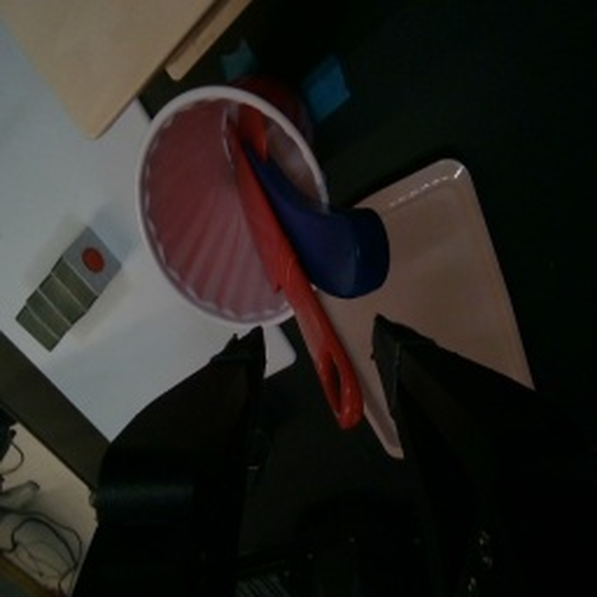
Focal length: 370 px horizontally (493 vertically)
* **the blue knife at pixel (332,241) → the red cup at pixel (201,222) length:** 0.119 m
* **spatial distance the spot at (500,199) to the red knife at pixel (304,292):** 0.180 m
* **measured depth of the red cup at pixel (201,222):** 0.230 m
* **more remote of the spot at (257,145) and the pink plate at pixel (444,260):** the pink plate at pixel (444,260)
